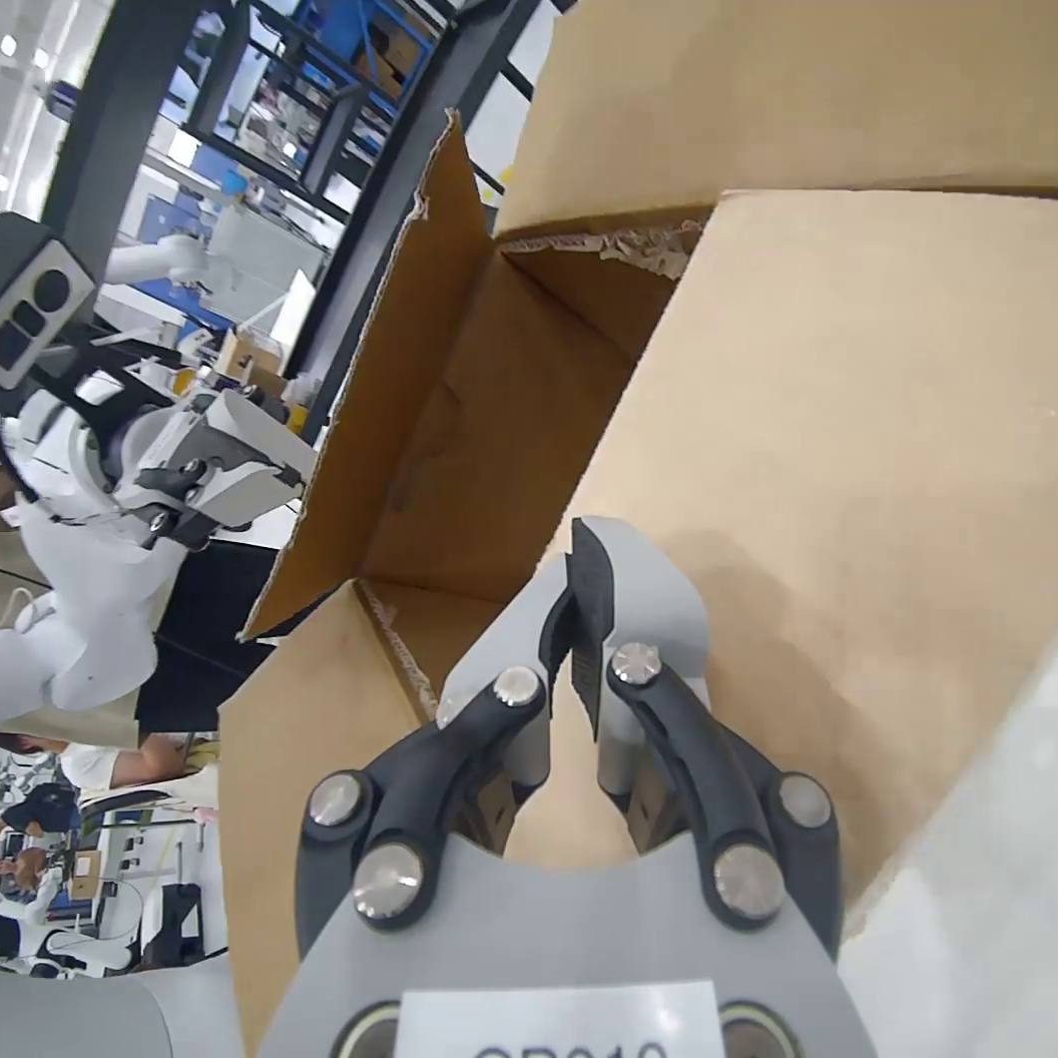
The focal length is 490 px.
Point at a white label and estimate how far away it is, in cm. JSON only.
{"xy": [561, 1018], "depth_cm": 4.8}
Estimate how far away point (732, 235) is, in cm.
14.9
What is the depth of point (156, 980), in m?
0.365
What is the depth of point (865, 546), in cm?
10.8
